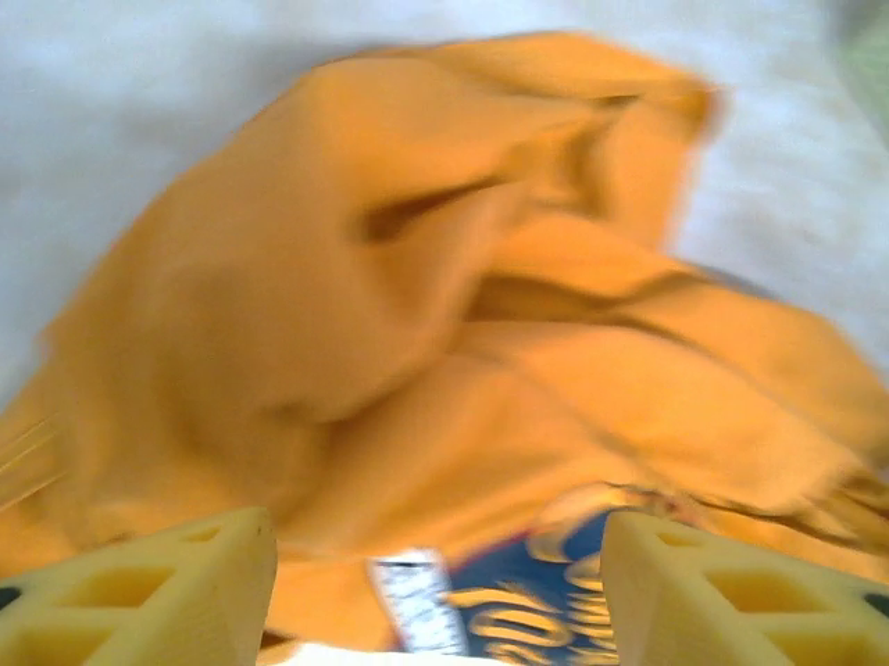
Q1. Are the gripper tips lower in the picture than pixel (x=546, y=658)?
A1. No.

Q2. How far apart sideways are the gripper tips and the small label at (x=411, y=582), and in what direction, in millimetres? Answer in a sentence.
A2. The arm's lateral step to align the jaws with the small label at (x=411, y=582) is 9 mm to the left.

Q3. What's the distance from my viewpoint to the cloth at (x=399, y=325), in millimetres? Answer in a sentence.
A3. Seen from the camera, the cloth at (x=399, y=325) lies at a depth of 185 mm.

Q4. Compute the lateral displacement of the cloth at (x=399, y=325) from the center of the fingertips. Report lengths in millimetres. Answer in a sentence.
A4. Taken left-right from the claw, the cloth at (x=399, y=325) is located 14 mm to the left.

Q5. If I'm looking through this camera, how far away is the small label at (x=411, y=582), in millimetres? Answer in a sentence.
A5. In this image, the depth of the small label at (x=411, y=582) is roughly 189 mm.

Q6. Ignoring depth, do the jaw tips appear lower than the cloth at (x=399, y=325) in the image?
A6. Yes.

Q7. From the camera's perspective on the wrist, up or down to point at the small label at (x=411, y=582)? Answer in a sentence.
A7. Judging by the wrist camera, the tool tip reaches alignment with the small label at (x=411, y=582) by moving down.

